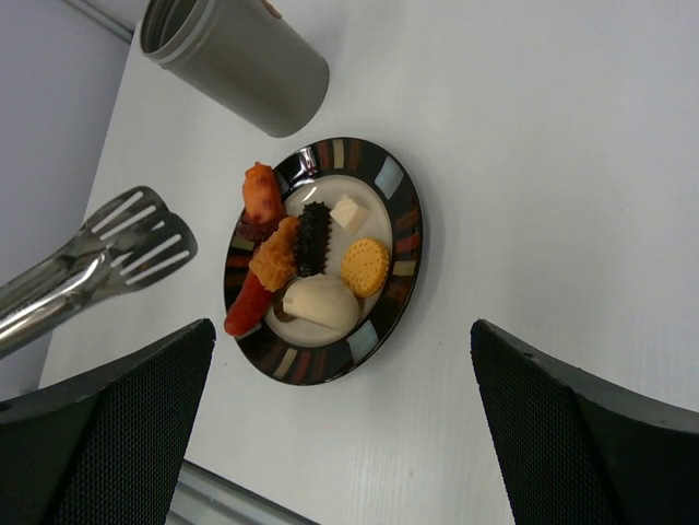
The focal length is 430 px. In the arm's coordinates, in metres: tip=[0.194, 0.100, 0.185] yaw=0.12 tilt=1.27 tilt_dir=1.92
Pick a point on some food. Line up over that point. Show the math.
Food: pixel (365, 261)
Spot straight below the gripper: (496, 365)
Gap right in the image: about -0.089 m
Gap up in the image: about 0.085 m
Image right, in the arm's axes = (cos(yaw), sin(yaw)) = (cos(0.12), sin(0.12)) = (0.993, 0.120)
Image up, in the arm's axes = (-sin(yaw), cos(yaw)) = (-0.120, 0.993)
Move = gap right * image right + gap up * image up = -0.089 * (0.993, 0.120) + 0.085 * (-0.120, 0.993) = (-0.099, 0.074) m
Goal = tip + move = (0.194, 0.100) + (-0.099, 0.074) = (0.095, 0.174) m
Length of the move = sqrt((-0.099)^2 + 0.074^2) = 0.124 m
Lined up to begin with (within 0.02 m)? 0.124 >= 0.02, so no
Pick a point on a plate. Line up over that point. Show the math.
Plate: pixel (297, 352)
Spot straight below the gripper: (496, 365)
Gap right in the image: about -0.165 m
Gap up in the image: about 0.019 m
Image right, in the arm's axes = (cos(yaw), sin(yaw)) = (cos(0.12), sin(0.12)) = (0.993, 0.120)
Image up, in the arm's axes = (-sin(yaw), cos(yaw)) = (-0.120, 0.993)
Move = gap right * image right + gap up * image up = -0.165 * (0.993, 0.120) + 0.019 * (-0.120, 0.993) = (-0.166, -0.001) m
Goal = tip + move = (0.194, 0.100) + (-0.166, -0.001) = (0.028, 0.099) m
Length of the move = sqrt((-0.166)^2 + (-0.001)^2) = 0.166 m
Lined up to begin with (within 0.02 m)? 0.166 >= 0.02, so no
